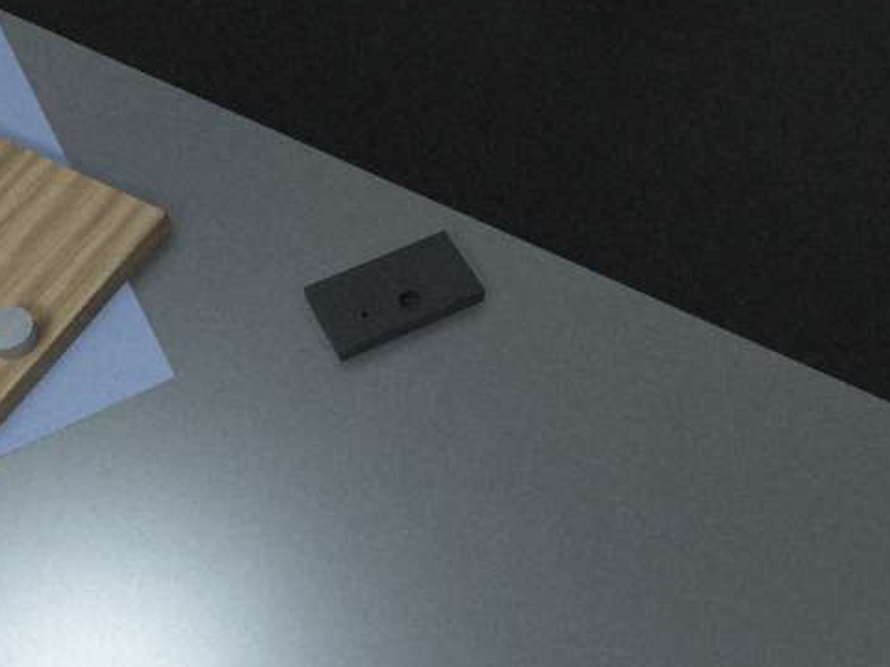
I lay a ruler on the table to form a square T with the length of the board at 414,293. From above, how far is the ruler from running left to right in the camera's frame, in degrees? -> 59
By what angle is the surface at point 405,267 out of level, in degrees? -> 0
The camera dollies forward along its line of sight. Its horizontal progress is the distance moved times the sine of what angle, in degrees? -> 33
